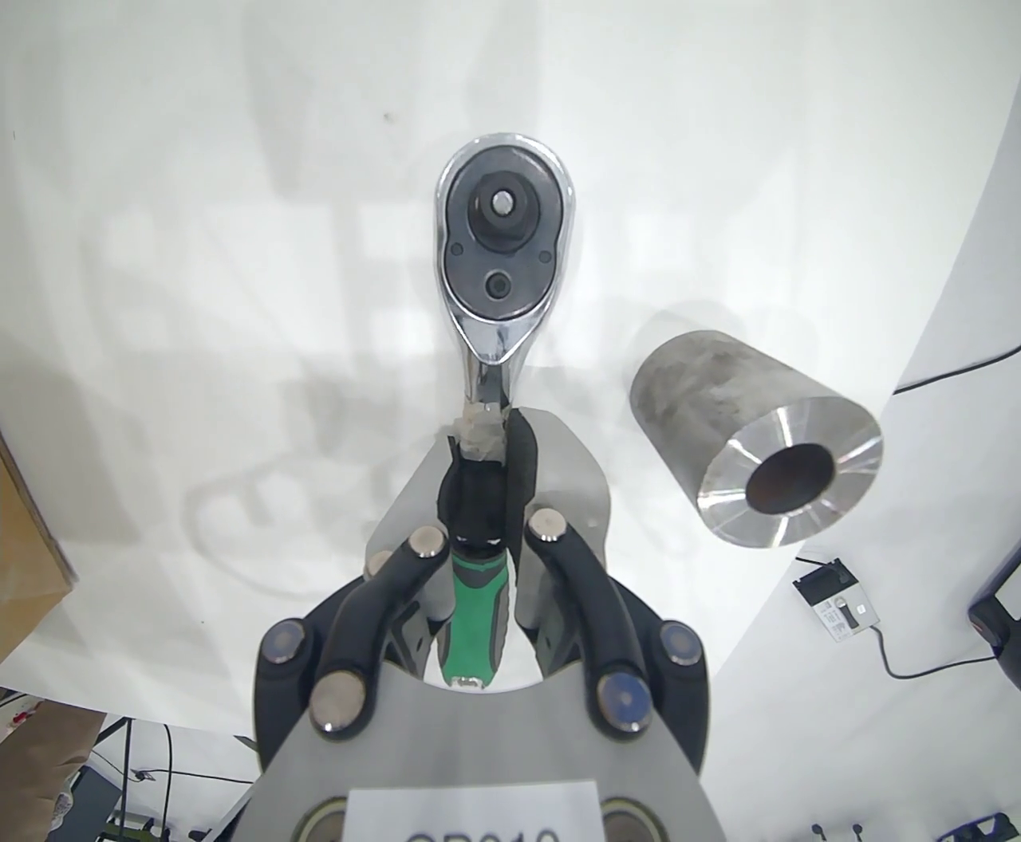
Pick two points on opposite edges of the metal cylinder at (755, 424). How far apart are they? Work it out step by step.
Real size: about 4.0 cm
Edge pixels: (703, 520), (788, 366)
Apparent size = sqrt((788 - 703)^2 + (520 - 366)^2) = 176 px
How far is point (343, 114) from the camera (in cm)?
8.8
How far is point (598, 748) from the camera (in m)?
0.054
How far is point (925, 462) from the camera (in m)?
0.796
